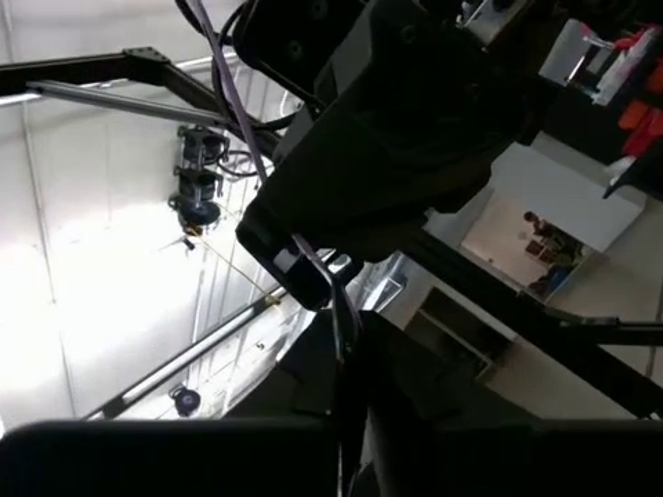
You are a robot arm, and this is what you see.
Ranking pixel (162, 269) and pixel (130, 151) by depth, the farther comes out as pixel (162, 269).
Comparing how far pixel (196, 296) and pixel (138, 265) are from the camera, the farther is pixel (196, 296).
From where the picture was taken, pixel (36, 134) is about 6.8 feet away.
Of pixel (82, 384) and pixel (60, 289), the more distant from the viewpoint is pixel (82, 384).
